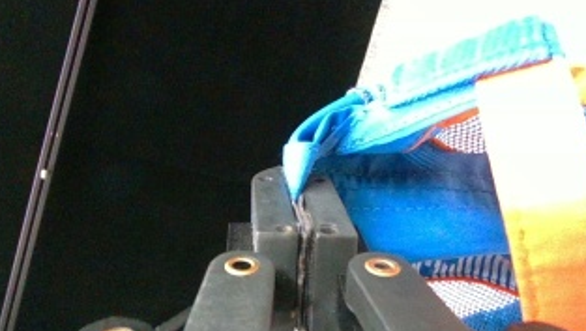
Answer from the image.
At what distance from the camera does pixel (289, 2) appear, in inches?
Approximately 44.0 inches

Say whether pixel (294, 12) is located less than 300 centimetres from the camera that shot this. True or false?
True

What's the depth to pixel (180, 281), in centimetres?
Approximately 123.6 centimetres

